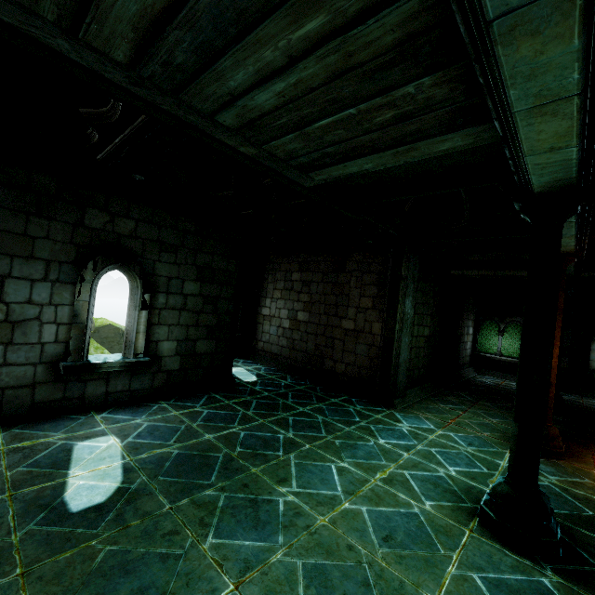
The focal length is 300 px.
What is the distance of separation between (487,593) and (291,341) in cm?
841

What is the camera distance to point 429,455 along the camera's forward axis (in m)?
5.38

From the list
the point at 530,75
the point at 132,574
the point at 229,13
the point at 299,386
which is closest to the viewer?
the point at 530,75

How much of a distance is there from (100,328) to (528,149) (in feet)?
73.9

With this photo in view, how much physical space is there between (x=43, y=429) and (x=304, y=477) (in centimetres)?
423

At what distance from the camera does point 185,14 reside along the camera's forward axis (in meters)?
2.04

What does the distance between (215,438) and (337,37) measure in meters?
5.49

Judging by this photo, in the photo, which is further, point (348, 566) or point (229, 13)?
point (348, 566)

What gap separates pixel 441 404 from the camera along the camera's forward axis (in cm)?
855

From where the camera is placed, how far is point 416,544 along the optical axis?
3.25 meters

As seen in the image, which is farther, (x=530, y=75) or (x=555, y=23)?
(x=530, y=75)

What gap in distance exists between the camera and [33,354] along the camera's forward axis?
16.6 feet

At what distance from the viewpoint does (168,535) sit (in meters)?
3.01

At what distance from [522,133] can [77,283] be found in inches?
263

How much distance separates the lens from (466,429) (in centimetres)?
687

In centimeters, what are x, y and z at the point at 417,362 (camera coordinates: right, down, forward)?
(388, 208, 959)

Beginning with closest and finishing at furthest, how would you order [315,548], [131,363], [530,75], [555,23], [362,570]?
[555,23], [530,75], [362,570], [315,548], [131,363]

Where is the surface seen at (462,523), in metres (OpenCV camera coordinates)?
(2.03, 2.78, 3.66)

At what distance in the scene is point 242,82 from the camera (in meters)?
2.64

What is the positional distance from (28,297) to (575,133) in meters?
7.31

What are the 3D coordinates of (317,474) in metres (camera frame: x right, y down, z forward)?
(0.29, 2.60, 4.37)

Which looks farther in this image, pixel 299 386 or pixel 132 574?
pixel 299 386

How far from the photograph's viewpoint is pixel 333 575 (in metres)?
2.77
